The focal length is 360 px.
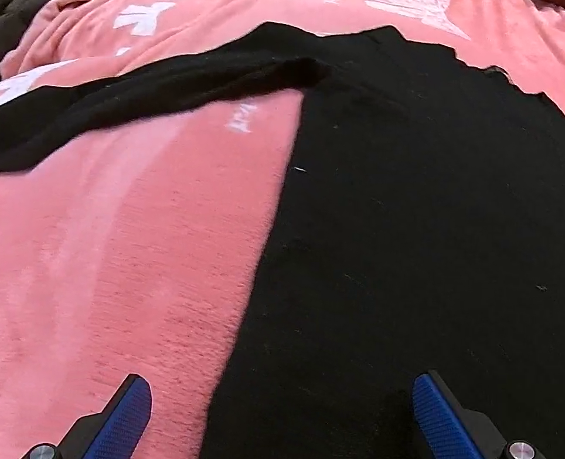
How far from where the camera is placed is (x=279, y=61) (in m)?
0.24

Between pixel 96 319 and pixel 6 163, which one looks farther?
pixel 6 163

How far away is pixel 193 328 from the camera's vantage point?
0.442 feet

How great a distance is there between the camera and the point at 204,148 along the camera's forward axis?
8.14 inches

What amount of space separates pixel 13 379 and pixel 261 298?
0.385 feet

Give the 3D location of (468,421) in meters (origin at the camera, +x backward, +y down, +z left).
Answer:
(-0.076, 0.048, -0.049)

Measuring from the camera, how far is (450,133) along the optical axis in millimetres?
220

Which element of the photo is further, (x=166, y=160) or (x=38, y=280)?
(x=166, y=160)

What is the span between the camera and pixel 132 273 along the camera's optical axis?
151 millimetres

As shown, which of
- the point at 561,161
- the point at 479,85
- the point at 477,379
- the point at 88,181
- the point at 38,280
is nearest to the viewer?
the point at 477,379

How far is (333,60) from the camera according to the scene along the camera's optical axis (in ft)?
0.90

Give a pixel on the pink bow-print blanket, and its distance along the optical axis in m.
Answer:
[47, 286], 0.149 m

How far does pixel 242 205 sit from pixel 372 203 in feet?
0.20

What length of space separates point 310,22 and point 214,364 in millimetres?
463

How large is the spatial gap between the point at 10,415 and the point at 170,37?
0.44m

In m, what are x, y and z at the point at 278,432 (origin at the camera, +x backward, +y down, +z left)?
(-0.101, 0.063, 0.001)

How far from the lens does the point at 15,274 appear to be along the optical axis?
156 mm

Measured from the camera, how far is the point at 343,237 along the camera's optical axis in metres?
0.15
